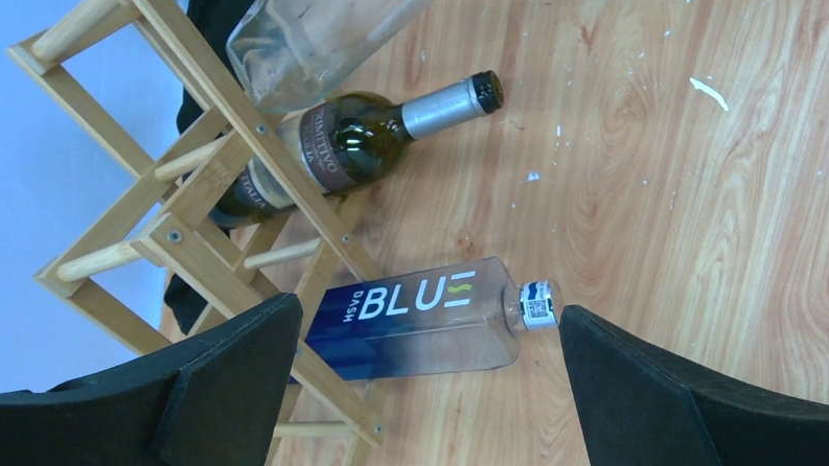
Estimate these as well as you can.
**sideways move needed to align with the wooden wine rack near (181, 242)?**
13.3cm left.

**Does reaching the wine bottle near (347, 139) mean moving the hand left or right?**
Left.

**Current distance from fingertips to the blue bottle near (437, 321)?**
15.4cm.

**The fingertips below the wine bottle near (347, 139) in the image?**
Yes.

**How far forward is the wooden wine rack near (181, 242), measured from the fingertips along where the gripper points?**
7.3cm.

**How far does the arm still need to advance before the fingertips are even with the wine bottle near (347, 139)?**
19.5cm.

